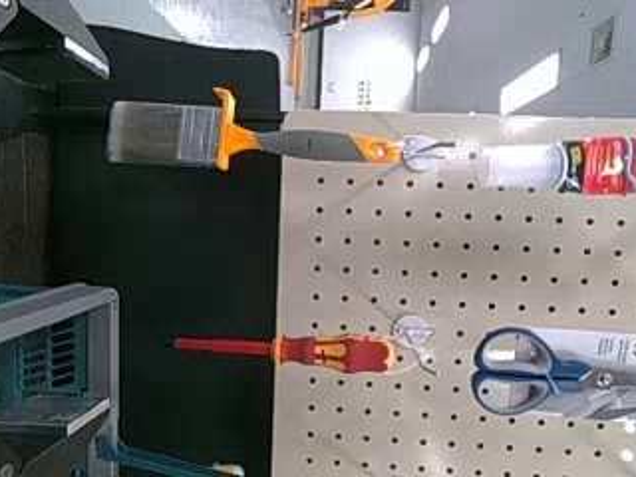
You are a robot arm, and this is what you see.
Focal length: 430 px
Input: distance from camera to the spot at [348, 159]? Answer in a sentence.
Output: From the look of it, the spot at [348, 159] is 34.2 centimetres from the camera.
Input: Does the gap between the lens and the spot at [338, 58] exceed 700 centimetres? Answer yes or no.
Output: No
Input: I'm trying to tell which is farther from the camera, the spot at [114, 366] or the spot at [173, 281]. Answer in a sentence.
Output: Out of the spot at [114, 366] and the spot at [173, 281], the one further from the camera is the spot at [173, 281].
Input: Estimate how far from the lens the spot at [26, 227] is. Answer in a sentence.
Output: The spot at [26, 227] lies at roughly 44.3 centimetres from the camera.
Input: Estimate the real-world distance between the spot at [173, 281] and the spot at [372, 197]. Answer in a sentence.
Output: distance from the spot at [173, 281] to the spot at [372, 197] is roughly 22.6 centimetres
